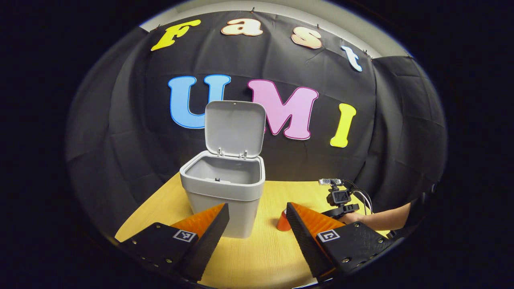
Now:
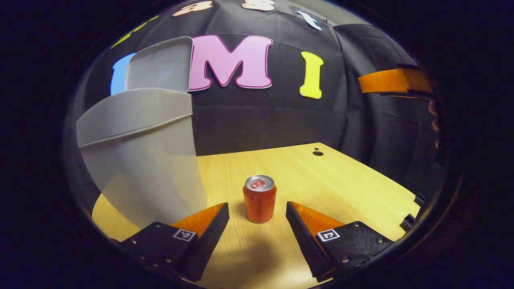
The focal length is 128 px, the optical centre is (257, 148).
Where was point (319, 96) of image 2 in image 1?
[344, 145]
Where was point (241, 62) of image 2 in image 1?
[290, 115]
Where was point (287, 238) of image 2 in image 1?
[294, 243]
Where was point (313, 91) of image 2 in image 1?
[341, 141]
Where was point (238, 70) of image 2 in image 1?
[287, 123]
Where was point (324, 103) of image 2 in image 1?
[348, 150]
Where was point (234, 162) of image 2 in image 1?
[270, 190]
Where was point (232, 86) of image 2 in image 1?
[280, 136]
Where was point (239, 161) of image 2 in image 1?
[273, 189]
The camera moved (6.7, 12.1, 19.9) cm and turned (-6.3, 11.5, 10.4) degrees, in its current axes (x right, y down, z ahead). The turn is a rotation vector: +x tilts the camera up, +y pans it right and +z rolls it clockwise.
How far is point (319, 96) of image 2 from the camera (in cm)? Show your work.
Match in image 1: (344, 145)
Lens distortion: too large to triangulate
Estimated depth: about 58.8 cm
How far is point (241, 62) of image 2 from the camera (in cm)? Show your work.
Match in image 1: (290, 115)
Lens distortion: too large to triangulate
Estimated depth: about 39.7 cm
